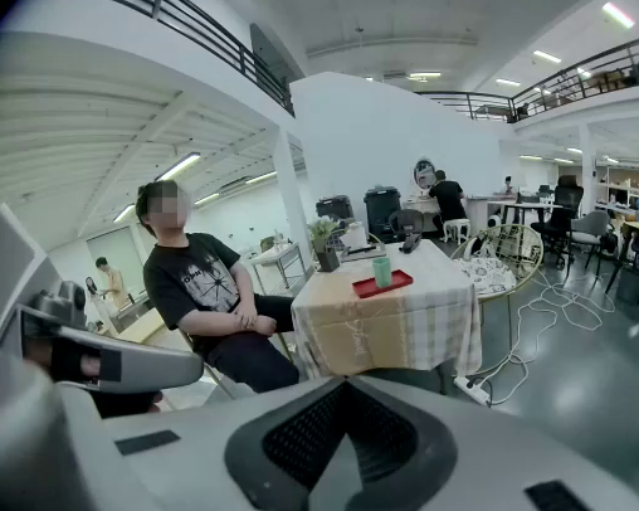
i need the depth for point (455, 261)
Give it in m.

0.937

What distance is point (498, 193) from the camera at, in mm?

2731

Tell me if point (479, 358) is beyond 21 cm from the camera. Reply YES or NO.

YES

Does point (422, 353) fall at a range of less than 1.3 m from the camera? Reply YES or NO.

YES

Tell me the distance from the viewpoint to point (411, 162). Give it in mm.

3172

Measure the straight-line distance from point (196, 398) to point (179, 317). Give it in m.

1.410

